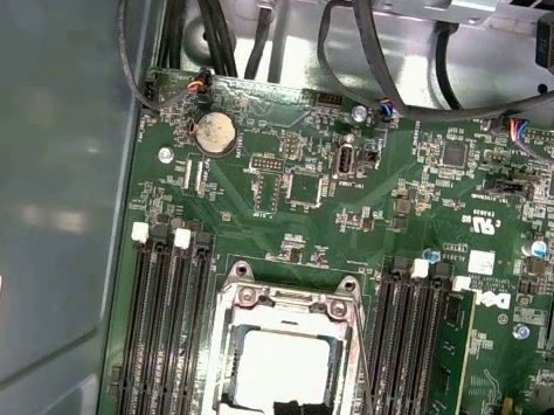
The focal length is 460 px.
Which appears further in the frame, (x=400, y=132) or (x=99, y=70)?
(x=400, y=132)

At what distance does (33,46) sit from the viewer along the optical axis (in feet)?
0.448

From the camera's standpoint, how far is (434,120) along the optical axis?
0.770 ft

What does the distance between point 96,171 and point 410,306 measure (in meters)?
0.163

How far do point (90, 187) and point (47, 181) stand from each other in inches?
1.55

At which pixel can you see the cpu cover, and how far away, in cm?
(284,301), 22.8 cm

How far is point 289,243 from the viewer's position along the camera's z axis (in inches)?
9.29

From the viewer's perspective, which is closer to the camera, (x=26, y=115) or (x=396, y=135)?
(x=26, y=115)

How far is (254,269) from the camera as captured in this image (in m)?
0.235

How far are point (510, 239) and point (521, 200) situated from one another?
2.1 cm

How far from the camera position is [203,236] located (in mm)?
215

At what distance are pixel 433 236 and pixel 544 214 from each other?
6.0 cm

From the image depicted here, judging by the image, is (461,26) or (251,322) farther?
(461,26)

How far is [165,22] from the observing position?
256 mm

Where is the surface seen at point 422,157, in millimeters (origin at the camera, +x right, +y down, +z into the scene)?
(75, -26, 241)

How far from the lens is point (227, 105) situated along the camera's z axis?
0.240 meters

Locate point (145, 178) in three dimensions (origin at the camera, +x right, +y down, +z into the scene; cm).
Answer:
(-6.7, -1.5, 23.6)

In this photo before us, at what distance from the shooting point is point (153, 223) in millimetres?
235
